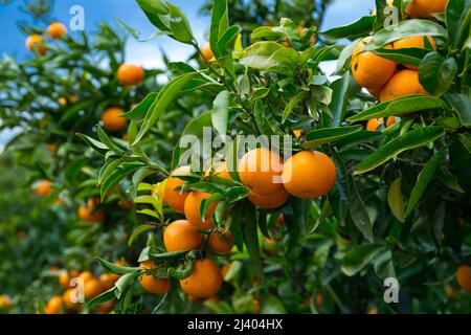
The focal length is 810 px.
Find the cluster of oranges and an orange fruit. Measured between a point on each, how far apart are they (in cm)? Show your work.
Cluster of oranges: at (263, 194), depth ≈ 95.6 cm
Orange fruit: at (309, 175), depth ≈ 91.1 cm
Gap in the image plane ≈ 5.5 cm
Depth gap = 95.6 - 91.1 = 4.5 cm
Total distance = √(gap in the image plane² + depth gap²) = √(5.5² + 4.5²) = 7.1 cm
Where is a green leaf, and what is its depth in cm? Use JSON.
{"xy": [400, 108], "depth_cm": 88.3}
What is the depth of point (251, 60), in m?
0.944
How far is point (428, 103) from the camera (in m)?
0.882
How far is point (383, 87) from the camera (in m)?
0.974
